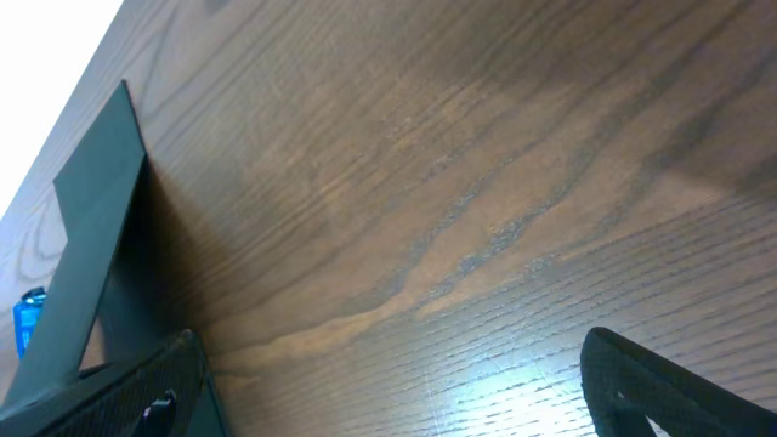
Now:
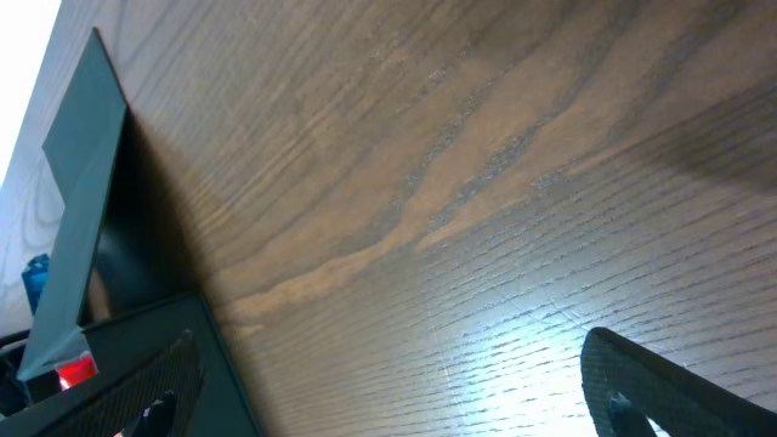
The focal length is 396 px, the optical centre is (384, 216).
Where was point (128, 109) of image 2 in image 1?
[146, 157]
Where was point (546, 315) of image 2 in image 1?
[538, 388]
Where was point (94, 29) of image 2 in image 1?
[122, 81]
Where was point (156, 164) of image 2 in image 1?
[167, 210]
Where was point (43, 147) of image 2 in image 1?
[53, 182]
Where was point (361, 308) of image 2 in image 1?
[360, 368]
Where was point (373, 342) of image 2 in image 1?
[370, 403]
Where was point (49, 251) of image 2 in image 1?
[46, 285]
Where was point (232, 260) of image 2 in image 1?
[235, 310]
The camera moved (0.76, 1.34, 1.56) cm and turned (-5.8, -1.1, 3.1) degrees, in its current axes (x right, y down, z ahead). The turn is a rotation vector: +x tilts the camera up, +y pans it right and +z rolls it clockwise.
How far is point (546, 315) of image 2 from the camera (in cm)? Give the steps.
In image 1: (538, 388)
Lens distortion: small
With the camera's turn undone = (538, 388) rotated by (5.8, 1.1, -3.1) degrees = (549, 335)
Disparity in y = 335 − 315 = 20 px
Pixels from centre = 335 − 216 = 119 px
Depth = (focal length × move down − pixels from centre × move ahead) ÷ disparity = (396 × 1.34 − 119 × 1.56) ÷ 20 = (530.64 − 185.64) ÷ 20 = 345 ÷ 20 = 17.2 cm
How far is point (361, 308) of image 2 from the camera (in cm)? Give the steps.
In image 1: (360, 368)
Lens distortion: small
With the camera's turn undone = (360, 368) rotated by (5.8, 1.1, -3.1) degrees = (375, 324)
Disparity in y = 324 − 308 = 16 px
Pixels from centre = 324 − 216 = 108 px
Depth = (focal length × move down − pixels from centre × move ahead) ÷ disparity = (396 × 1.34 − 108 × 1.56) ÷ 16 = (530.64 − 168.48) ÷ 16 = 362.16 ÷ 16 = 22.6 cm
